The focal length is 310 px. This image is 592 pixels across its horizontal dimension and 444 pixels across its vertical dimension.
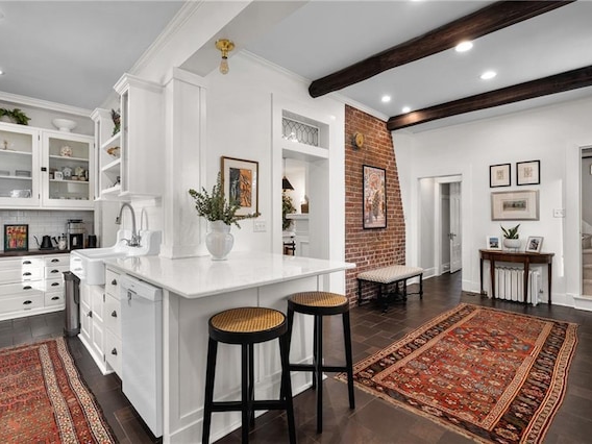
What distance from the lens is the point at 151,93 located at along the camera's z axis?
2621 millimetres

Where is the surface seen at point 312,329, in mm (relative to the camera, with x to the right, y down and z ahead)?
(116, 808, 2321)

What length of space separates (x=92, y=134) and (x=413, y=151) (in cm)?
544

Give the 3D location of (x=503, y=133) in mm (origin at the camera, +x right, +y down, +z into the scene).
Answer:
(3239, -1378, 4994)

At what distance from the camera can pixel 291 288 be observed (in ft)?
7.06

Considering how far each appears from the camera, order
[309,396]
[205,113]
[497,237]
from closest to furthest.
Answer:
[309,396] → [205,113] → [497,237]

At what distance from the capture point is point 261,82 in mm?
3257

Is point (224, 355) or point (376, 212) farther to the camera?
point (376, 212)

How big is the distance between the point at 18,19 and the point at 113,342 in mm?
2659

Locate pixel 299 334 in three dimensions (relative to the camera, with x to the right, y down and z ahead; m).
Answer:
(0.02, 0.81, 2.22)

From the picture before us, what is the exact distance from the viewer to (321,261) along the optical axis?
2.31 metres

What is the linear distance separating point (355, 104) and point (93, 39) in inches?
128

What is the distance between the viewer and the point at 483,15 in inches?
100

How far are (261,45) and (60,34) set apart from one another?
1.74 metres

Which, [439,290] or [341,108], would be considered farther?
[439,290]

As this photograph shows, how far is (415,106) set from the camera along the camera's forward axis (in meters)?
4.75

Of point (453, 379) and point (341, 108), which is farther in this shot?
point (341, 108)

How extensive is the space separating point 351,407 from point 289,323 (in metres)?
0.67

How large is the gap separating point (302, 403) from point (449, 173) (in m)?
4.75

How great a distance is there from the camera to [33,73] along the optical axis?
3.23 meters

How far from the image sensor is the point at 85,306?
283cm

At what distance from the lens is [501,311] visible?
13.7 ft

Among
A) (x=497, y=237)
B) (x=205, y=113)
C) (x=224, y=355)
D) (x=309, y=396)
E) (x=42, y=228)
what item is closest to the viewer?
(x=224, y=355)
